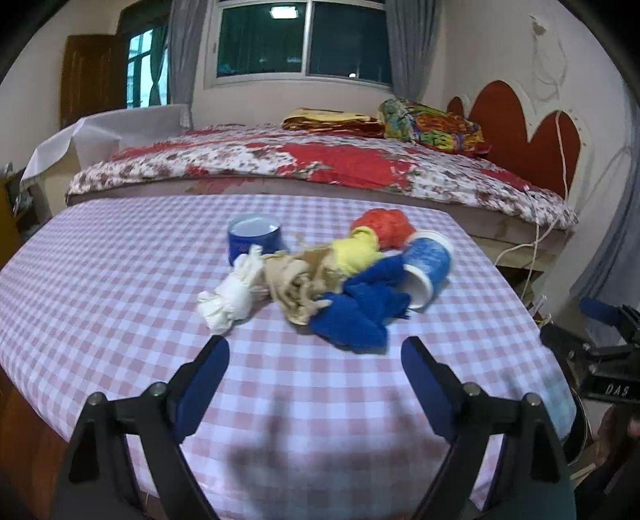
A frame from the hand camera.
[INFO] estimated depth of pixel (309, 467) (cm): 13
[INFO] distance camera to pixel (249, 155) (cm): 53
[INFO] depth order pixel (372, 108) vs pixel (238, 421) - farther: pixel (372, 108)
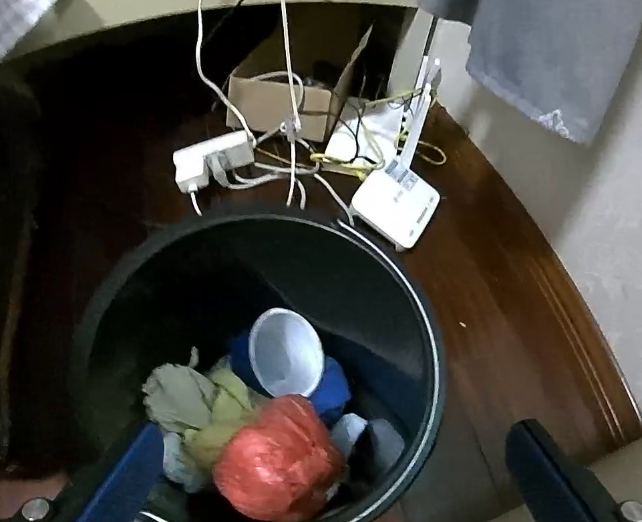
[INFO] estimated depth of pixel (516, 392) (cm): 48
[INFO] distance camera to pixel (421, 221) (cm): 63
[INFO] depth order pixel (516, 294) vs pixel (498, 428) - farther: pixel (516, 294)
